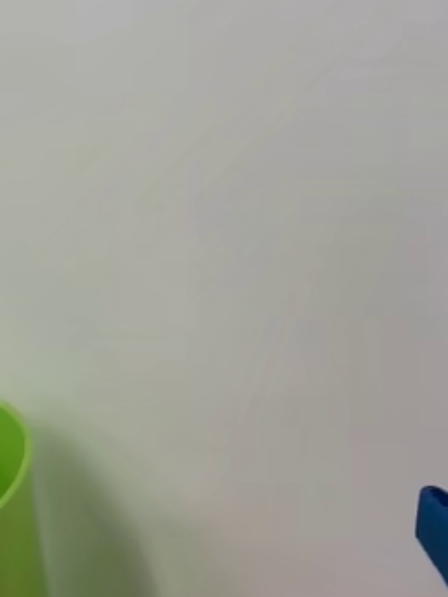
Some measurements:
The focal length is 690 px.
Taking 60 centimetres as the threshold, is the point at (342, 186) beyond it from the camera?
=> no
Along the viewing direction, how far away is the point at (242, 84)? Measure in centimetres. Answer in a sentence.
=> The distance from the camera to the point at (242, 84) is 23.8 centimetres.
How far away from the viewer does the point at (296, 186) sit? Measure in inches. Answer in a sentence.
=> Measured from the camera, the point at (296, 186) is 9.3 inches away.
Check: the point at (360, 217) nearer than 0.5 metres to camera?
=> yes
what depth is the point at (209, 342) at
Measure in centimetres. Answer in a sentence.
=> From the lens, the point at (209, 342) is about 28.9 centimetres away.
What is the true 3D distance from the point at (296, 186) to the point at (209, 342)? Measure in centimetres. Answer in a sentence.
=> The distance from the point at (296, 186) to the point at (209, 342) is 8.2 centimetres.
